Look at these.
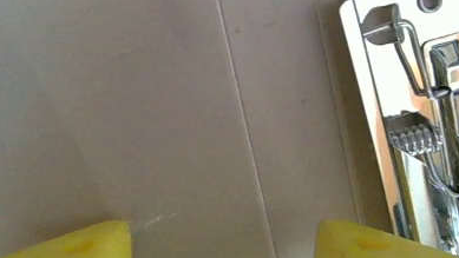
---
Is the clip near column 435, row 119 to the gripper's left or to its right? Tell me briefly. Right.
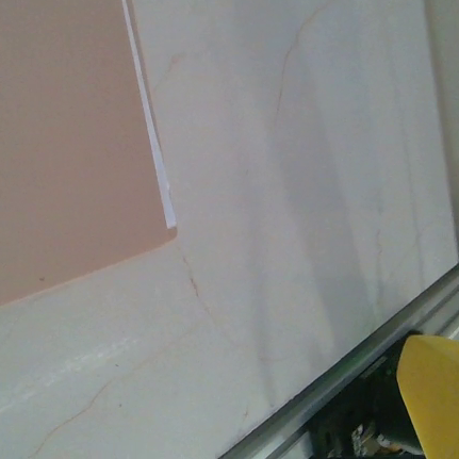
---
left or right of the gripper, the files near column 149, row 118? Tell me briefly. Hmm, left.
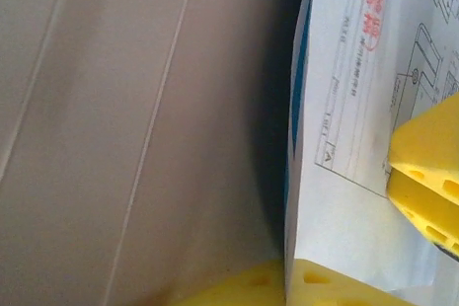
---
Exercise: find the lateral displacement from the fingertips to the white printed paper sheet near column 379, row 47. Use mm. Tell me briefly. Approximately 33 mm right.
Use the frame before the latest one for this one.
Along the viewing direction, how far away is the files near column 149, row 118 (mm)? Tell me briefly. 255 mm from the camera.
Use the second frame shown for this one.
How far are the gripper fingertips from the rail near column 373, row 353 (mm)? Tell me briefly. It's 370 mm.
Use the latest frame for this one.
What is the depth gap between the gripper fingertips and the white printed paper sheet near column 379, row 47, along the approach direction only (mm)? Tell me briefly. 68 mm from the fingertips.
